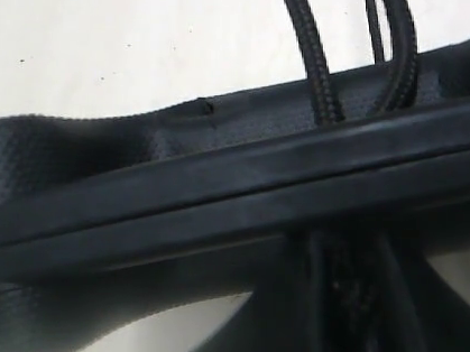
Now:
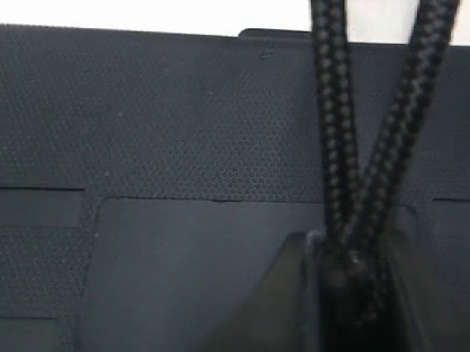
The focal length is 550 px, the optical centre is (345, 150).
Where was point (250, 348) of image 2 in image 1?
on the gripper
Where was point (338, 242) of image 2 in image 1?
on the gripper
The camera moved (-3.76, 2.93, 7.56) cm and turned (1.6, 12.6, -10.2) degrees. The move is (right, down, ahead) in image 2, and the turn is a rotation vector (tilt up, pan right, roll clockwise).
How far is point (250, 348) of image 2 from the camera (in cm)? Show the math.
Match in image 1: it moves with the camera, so can't triangulate
Depth ≈ 7.2 cm
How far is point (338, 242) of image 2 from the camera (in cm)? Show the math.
Match in image 1: it moves with the camera, so can't triangulate
Depth ≈ 10.5 cm
